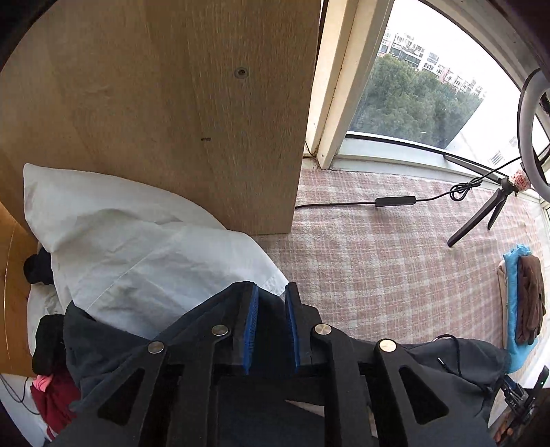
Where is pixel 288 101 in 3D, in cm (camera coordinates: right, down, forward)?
(1.1, -8.6, 11.8)

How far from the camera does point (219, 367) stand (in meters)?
0.057

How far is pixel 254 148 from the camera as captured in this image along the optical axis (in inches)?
5.85

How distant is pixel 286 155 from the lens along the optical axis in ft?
0.513

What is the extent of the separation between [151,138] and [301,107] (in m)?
0.110

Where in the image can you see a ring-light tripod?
[475,221]

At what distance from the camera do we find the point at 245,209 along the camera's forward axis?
0.205 metres

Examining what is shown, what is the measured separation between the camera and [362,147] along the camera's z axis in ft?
0.978

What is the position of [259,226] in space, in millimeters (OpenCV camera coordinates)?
(-14, -8, 232)

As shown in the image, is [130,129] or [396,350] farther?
[130,129]

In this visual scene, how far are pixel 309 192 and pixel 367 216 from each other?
87 millimetres

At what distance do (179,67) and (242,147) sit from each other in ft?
0.248

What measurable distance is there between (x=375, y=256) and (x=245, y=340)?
9.24 inches

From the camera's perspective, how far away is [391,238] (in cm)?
26.2

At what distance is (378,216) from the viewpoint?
273mm

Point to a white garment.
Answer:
(138, 251)

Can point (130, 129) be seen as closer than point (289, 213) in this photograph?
Yes

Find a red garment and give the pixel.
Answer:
(52, 395)

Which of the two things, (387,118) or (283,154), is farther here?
(387,118)

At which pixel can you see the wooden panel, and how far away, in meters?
(172, 120), 0.118 meters

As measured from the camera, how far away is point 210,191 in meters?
0.179
